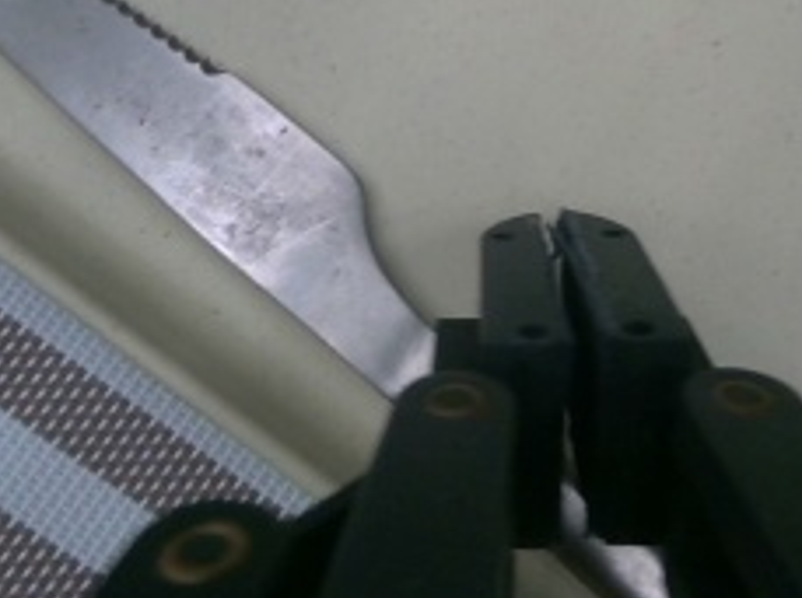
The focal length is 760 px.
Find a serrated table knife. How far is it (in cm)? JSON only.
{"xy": [124, 103], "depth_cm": 11.1}
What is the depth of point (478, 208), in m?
0.112
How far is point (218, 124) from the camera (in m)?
0.111
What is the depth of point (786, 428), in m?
0.061
